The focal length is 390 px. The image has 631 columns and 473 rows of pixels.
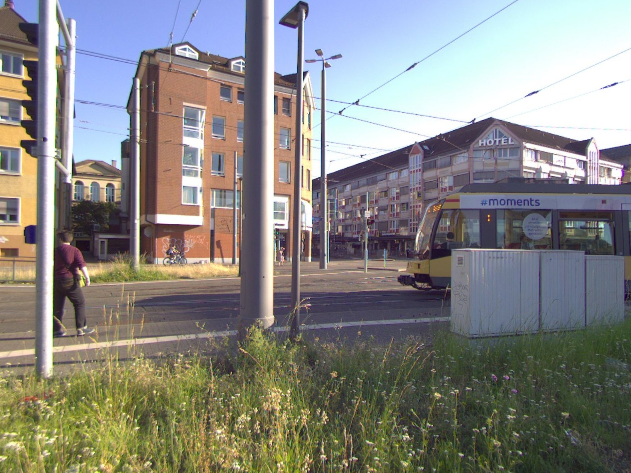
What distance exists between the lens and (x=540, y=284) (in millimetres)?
5444

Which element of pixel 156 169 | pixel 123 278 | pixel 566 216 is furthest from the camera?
pixel 156 169

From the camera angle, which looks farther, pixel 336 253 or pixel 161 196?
pixel 336 253

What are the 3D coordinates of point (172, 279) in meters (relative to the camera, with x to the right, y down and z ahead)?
(-5.49, 1.61, 15.01)

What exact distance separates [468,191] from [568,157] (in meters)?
63.8

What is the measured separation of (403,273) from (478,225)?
9.75 ft

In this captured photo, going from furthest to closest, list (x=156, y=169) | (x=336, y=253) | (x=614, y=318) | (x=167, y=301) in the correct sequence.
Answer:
(x=336, y=253), (x=156, y=169), (x=167, y=301), (x=614, y=318)

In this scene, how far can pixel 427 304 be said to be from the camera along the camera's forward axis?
956 centimetres

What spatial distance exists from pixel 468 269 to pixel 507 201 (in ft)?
24.5

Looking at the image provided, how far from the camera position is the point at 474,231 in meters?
11.4

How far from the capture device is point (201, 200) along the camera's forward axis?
35.1 m

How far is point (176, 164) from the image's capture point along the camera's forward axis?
33.0m

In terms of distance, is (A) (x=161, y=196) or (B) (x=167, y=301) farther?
(A) (x=161, y=196)

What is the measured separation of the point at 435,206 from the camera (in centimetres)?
1165

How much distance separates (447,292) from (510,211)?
9903 millimetres

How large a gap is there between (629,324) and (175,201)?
106ft

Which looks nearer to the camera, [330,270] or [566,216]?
[566,216]

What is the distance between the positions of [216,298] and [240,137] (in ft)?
21.7

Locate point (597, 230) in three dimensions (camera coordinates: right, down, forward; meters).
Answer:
(8.15, -0.16, 11.54)

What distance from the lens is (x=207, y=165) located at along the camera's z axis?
116ft

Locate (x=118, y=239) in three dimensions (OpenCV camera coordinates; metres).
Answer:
(-21.79, 0.29, 43.13)

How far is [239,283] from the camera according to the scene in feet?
14.4

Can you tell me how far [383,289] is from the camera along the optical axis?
12.6 metres
